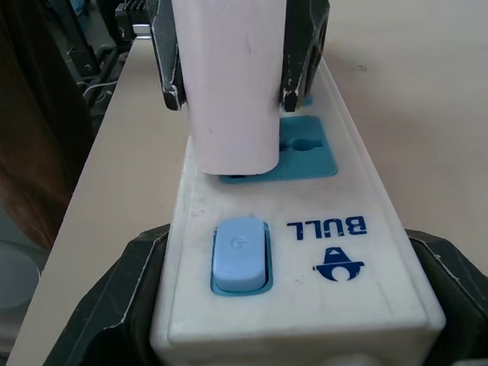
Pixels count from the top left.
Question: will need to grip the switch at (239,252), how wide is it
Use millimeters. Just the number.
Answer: 11

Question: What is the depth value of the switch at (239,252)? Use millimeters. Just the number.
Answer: 70

